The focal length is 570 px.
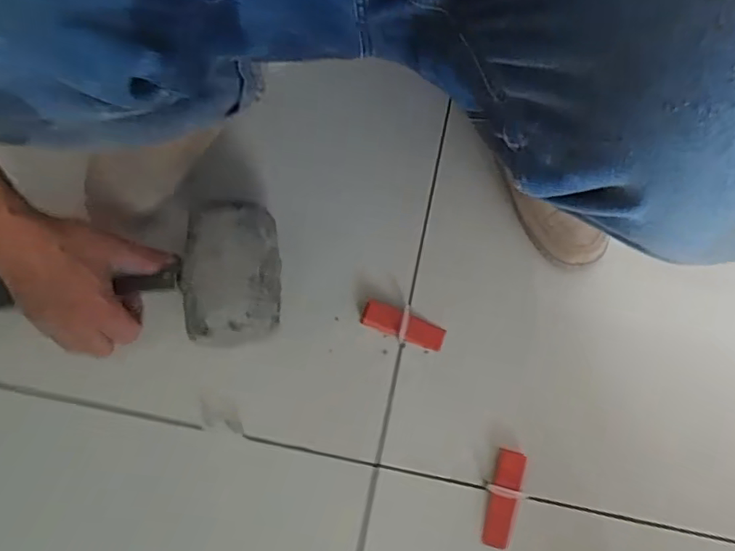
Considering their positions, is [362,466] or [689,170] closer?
[689,170]

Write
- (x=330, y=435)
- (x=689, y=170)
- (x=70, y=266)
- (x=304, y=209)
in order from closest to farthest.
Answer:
(x=689, y=170) < (x=70, y=266) < (x=330, y=435) < (x=304, y=209)

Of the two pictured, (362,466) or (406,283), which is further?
(406,283)

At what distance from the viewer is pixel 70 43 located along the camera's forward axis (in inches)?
8.29

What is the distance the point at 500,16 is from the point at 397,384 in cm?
31.1

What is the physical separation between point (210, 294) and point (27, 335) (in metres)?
0.282

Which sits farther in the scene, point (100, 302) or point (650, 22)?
point (100, 302)

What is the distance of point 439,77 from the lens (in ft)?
1.166

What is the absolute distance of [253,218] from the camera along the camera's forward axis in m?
0.460

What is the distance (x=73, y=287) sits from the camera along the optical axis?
0.439m

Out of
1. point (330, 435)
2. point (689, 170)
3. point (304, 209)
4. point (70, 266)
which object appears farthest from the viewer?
point (304, 209)

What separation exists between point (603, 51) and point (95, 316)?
41.2 cm

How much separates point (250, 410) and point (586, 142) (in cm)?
36.4

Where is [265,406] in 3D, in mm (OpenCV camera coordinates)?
(-85, 110, 485)

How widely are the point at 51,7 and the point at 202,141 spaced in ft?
1.105

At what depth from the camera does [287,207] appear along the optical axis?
536 mm

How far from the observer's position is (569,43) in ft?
0.714

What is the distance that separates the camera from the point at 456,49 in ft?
1.008

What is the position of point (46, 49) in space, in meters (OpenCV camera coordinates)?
(-0.111, -0.078, 0.204)

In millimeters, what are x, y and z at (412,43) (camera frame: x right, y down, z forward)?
(29, -146, 359)

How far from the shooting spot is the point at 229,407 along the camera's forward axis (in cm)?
48.4

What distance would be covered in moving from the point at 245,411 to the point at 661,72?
0.402 meters

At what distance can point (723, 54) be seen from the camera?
0.565 feet
